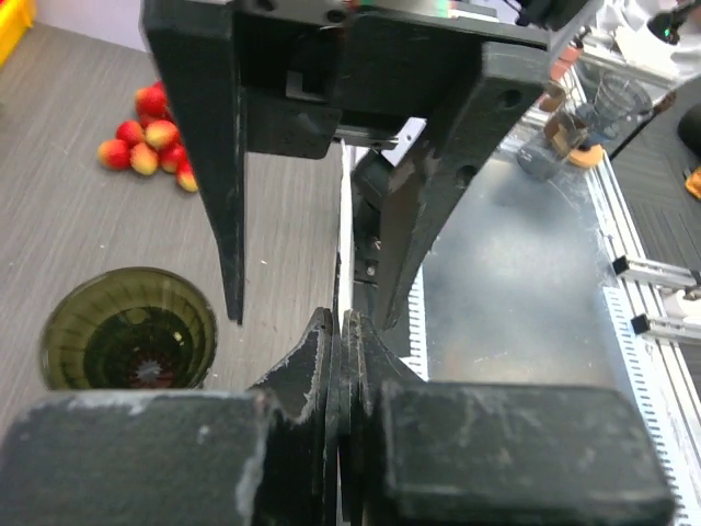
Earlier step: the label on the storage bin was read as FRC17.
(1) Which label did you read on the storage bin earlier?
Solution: It was FRC17.
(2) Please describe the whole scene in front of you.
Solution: My dark, worn gripper fingers fill the middle and bottom of the view. On the left, a greenish glass bowl and a pile of small red and yellow fruits sit on a grey wood-grain surface. On the right is a metallic panel with a rail frame, with clear containers and other equipment near the top.
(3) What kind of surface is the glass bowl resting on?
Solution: It rests on a grey surface with a wood-grain look.
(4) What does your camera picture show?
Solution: It shows black gripper parts over a grey surface with a green glass bowl and some red and yellow fruits, next to a metal-framed panel.
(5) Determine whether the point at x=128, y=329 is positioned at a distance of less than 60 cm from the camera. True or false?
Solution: true
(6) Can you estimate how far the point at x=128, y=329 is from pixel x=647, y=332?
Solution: about 74.3 cm
